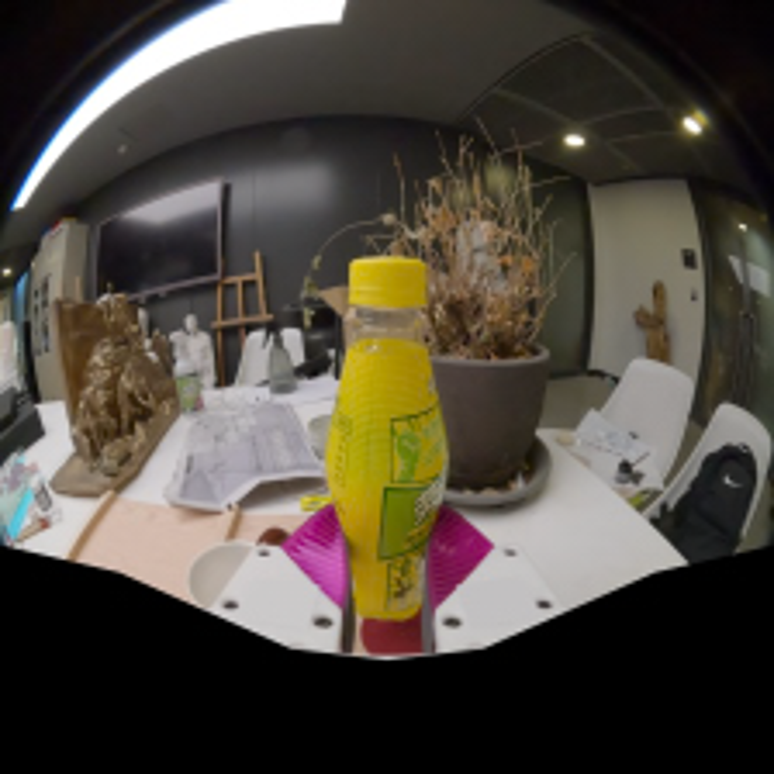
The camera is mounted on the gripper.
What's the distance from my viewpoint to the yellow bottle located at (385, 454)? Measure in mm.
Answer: approx. 100 millimeters
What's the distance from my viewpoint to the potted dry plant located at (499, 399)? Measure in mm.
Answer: approx. 345 millimeters
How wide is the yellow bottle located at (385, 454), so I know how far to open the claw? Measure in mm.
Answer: approx. 42 millimeters
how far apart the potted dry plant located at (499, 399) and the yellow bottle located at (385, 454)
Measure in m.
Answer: approx. 0.279 meters
